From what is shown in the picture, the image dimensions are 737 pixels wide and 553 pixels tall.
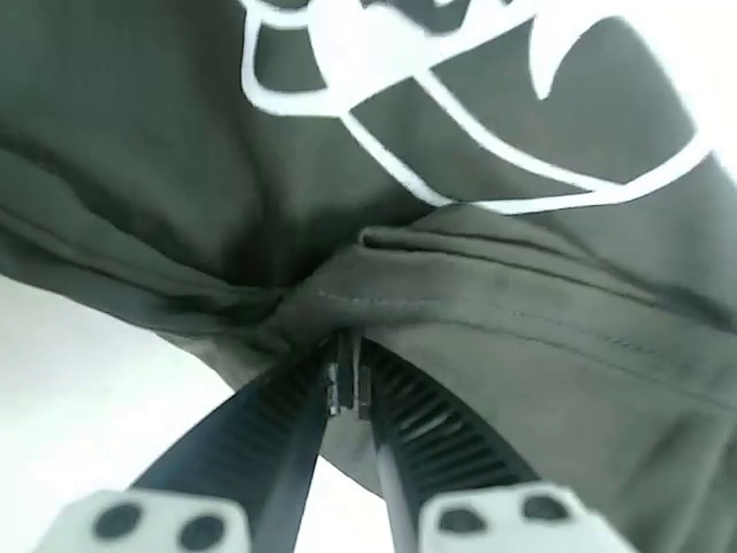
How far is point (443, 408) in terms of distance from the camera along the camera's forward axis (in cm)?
10.3

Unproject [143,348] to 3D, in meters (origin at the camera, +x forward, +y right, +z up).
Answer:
(0.144, -0.066, -0.020)

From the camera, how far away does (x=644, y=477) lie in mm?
162

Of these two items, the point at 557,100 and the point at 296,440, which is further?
the point at 557,100

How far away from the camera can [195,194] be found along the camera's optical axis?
133 mm

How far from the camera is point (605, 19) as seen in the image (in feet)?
0.391

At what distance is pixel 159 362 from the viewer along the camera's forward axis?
145mm

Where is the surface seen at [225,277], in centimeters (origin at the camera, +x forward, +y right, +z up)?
(14.1, -4.2, 0.0)

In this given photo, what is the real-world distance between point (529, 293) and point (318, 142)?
0.227 feet

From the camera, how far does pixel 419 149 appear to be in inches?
5.15

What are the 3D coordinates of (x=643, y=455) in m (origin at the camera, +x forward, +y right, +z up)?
(0.161, 0.081, -0.055)

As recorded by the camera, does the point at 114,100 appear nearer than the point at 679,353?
Yes

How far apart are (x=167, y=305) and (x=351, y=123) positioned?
6.8 centimetres

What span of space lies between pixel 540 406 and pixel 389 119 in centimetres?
9.3

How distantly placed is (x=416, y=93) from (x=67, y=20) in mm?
80

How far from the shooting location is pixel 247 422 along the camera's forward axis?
97 mm

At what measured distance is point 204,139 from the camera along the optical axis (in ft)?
0.424

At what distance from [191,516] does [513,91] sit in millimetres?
110

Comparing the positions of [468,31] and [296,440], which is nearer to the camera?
[296,440]

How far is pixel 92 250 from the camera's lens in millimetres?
133

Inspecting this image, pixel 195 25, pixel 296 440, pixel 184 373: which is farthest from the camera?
pixel 184 373

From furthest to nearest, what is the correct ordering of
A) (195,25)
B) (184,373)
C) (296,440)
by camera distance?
1. (184,373)
2. (195,25)
3. (296,440)

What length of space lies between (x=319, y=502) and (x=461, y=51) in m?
0.134
